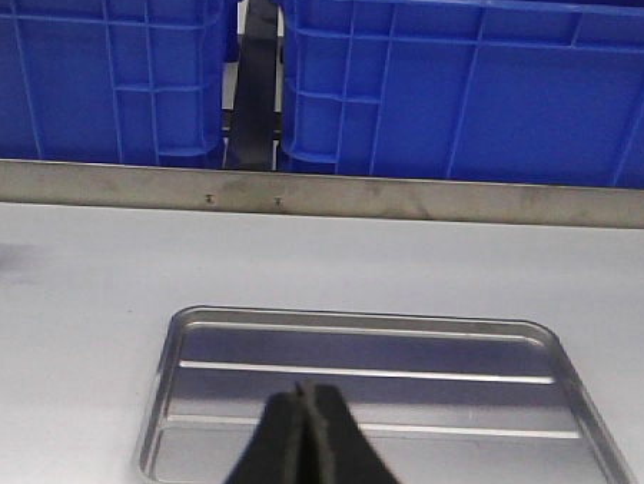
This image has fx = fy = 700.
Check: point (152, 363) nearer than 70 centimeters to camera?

Yes

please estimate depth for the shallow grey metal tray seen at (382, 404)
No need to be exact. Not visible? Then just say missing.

37 centimeters

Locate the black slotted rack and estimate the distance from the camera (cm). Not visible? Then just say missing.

missing

